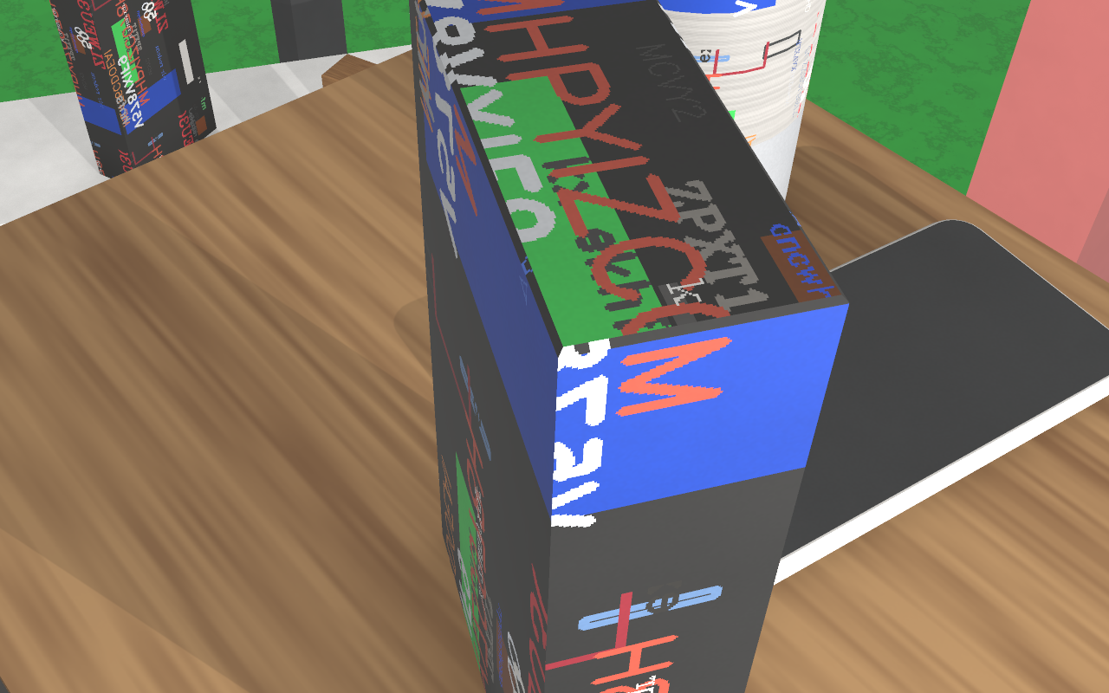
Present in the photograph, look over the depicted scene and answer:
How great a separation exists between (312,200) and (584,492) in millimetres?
253

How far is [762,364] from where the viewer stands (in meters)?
0.154

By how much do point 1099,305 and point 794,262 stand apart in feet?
0.831

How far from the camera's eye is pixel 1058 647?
292 millimetres

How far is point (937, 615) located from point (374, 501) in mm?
137

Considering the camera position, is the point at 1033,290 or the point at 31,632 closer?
the point at 31,632

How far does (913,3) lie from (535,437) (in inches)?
105.66

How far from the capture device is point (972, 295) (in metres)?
0.361

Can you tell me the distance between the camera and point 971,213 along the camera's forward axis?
399 mm

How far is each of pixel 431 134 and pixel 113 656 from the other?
0.151 m

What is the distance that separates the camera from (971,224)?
383mm

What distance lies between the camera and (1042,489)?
324 mm

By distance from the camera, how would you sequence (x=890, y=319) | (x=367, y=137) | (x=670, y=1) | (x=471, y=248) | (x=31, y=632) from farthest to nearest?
(x=367, y=137)
(x=890, y=319)
(x=670, y=1)
(x=31, y=632)
(x=471, y=248)

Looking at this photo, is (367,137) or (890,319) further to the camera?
(367,137)

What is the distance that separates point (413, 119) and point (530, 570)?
264 millimetres

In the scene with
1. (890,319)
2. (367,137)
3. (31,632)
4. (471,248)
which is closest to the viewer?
(471,248)

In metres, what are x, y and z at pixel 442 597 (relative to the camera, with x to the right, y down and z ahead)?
(-0.026, 0.058, 0.297)

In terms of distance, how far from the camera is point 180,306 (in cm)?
36.1

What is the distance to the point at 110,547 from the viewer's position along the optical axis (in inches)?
11.99

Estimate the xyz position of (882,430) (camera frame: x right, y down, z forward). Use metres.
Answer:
(0.084, 0.022, 0.325)

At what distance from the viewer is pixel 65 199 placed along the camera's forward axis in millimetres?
392

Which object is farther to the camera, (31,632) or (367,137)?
(367,137)

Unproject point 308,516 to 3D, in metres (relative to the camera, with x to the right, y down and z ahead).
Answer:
(-0.060, 0.042, 0.312)
